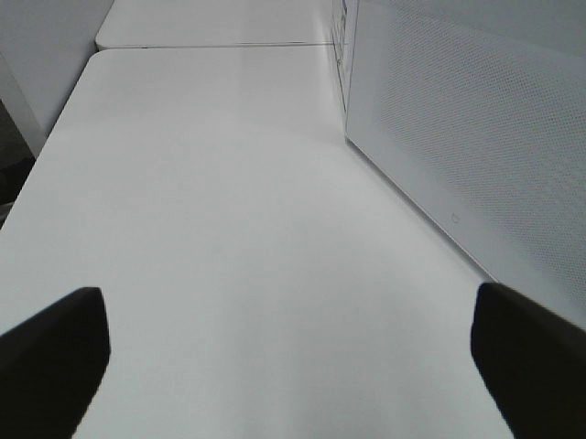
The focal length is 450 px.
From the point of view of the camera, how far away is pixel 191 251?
0.42 meters

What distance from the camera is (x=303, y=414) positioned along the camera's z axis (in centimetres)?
31.6

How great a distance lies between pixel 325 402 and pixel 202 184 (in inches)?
9.97

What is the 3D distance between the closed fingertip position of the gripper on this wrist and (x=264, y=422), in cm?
22.8

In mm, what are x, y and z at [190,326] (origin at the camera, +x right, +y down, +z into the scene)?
(-81, 102, 364)

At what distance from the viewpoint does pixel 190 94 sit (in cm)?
59.2

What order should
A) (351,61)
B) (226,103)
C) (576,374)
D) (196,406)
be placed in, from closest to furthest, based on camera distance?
(576,374), (196,406), (351,61), (226,103)

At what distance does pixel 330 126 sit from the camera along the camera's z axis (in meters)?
0.53

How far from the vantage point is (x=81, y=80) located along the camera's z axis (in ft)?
2.06

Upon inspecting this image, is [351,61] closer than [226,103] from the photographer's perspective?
Yes

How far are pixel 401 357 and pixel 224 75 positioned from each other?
1.430 feet

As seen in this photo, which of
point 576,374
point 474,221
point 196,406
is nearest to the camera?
point 576,374

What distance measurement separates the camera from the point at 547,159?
288 mm

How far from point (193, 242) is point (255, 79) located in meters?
0.28

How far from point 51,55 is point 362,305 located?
0.49 metres

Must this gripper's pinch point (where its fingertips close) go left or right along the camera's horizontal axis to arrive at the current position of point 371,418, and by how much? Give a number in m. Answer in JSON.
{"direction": "right", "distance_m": 0.055}

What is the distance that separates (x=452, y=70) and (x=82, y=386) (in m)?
0.31

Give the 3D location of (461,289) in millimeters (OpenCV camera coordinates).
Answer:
(143, 75, 380)

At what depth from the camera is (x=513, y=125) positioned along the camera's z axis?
0.30 meters

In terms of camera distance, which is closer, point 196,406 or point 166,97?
point 196,406

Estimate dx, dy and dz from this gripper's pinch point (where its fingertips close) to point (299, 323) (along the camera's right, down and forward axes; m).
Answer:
(0.007, 0.068, 0.243)

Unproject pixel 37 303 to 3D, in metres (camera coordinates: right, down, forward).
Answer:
(-0.212, 0.087, 0.381)

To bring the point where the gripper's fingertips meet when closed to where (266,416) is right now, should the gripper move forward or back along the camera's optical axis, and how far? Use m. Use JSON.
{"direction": "forward", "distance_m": 0.194}

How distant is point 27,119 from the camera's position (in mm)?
535

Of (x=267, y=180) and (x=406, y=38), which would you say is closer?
(x=406, y=38)

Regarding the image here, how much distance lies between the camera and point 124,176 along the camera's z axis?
49.0 centimetres

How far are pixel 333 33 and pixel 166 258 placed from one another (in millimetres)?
407
